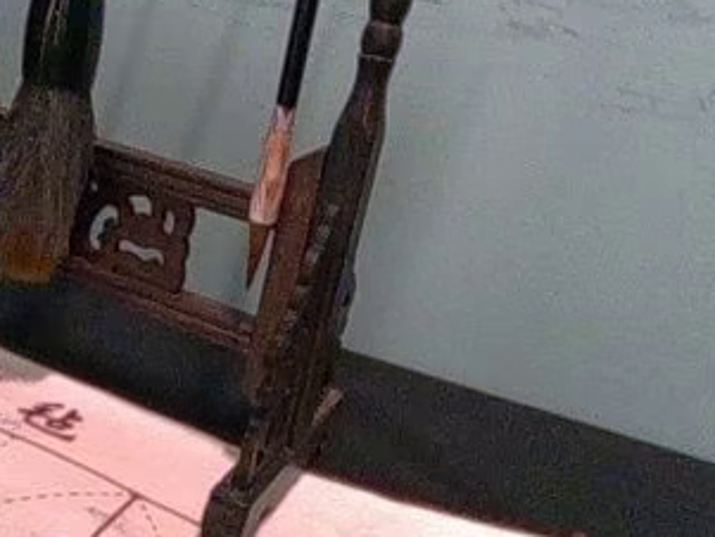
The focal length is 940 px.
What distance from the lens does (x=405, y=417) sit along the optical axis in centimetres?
41.2

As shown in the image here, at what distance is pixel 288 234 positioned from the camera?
30.3cm

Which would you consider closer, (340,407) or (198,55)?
(340,407)

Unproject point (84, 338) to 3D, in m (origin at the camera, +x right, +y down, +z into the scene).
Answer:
(-0.121, 0.031, 0.403)

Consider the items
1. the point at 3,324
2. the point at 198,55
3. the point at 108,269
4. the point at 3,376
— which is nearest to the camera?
the point at 108,269

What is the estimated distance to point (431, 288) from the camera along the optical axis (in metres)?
0.447

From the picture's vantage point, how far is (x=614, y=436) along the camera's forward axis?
43.8 centimetres

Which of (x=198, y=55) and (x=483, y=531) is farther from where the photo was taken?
(x=198, y=55)

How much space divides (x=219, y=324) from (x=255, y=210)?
0.162ft

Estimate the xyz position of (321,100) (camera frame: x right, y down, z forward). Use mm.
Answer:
(-17, -77, 436)

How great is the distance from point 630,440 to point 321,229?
21.5 centimetres

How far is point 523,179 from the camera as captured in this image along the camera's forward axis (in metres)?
0.426

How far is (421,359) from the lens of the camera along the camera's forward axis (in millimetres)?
457

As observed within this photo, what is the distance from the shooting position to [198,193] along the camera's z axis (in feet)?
1.036

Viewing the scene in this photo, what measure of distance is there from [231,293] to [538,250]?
145 millimetres

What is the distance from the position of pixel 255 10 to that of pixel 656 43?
0.172 meters

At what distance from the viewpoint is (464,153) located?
42.9 centimetres

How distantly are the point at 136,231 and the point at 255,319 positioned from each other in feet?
0.178

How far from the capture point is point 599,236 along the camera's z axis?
42.6 cm

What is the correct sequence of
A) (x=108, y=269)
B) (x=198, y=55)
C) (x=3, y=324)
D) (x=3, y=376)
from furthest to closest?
(x=198, y=55)
(x=3, y=324)
(x=3, y=376)
(x=108, y=269)

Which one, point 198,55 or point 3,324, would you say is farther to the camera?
point 198,55

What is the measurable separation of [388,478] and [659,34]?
21.0 centimetres

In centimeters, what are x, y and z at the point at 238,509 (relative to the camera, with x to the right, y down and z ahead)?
(-3.7, 7.5, 28.7)
